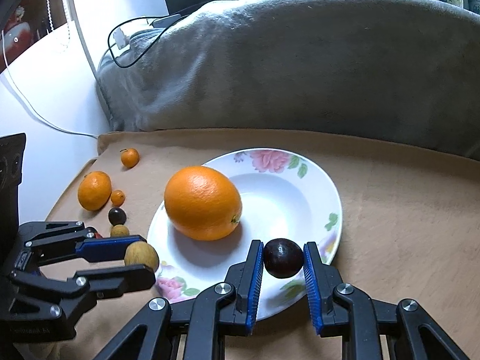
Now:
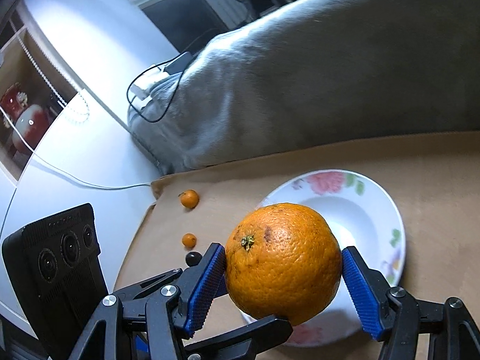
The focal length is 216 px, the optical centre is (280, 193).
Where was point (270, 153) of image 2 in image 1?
[221, 126]
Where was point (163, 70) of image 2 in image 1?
[150, 23]
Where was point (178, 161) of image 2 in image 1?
[131, 120]
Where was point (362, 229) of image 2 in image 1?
[297, 211]
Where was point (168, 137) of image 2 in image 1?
[129, 89]
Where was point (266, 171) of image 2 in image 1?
[212, 144]
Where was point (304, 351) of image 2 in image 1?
hidden
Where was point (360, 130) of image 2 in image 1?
[317, 122]
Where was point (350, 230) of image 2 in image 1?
[285, 211]
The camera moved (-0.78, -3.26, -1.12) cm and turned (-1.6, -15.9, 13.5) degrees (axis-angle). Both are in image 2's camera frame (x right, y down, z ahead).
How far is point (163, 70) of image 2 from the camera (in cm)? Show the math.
In image 1: (150, 23)
Lens distortion: too large to triangulate
Depth by eye ≈ 32.9 cm
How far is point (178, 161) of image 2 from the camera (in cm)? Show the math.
In image 1: (131, 120)
Lens distortion: too large to triangulate
Depth by eye ≈ 47.9 cm
